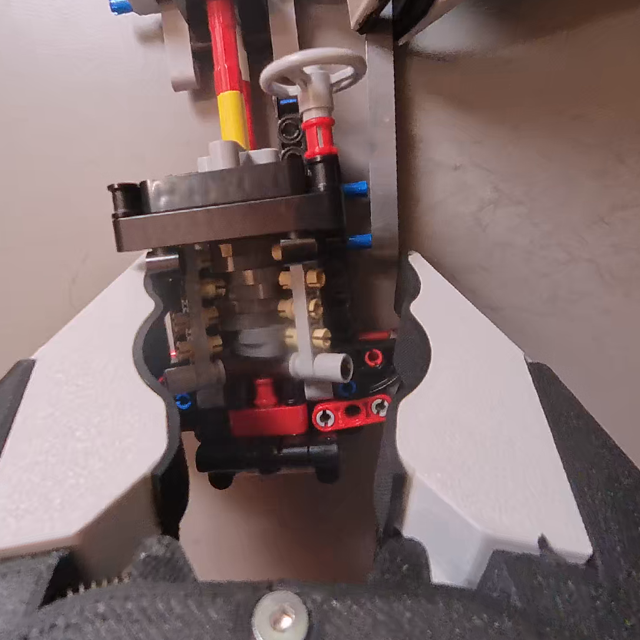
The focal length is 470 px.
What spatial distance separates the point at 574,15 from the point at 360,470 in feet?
0.518

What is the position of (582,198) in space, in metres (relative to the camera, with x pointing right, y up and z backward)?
(0.080, 0.038, -0.152)

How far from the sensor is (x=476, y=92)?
0.148 metres

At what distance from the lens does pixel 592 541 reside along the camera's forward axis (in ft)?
0.218

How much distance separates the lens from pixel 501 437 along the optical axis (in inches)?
3.13

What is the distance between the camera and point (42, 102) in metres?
0.152

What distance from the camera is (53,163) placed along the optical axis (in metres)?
0.155

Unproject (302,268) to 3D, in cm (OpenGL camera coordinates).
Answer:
(-0.5, 1.4, -12.2)

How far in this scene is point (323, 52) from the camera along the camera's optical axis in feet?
0.340

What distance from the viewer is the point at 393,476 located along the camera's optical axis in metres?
0.078

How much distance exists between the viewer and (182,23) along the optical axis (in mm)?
134

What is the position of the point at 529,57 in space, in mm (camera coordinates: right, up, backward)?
(62, 80, -145)

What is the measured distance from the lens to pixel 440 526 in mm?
70
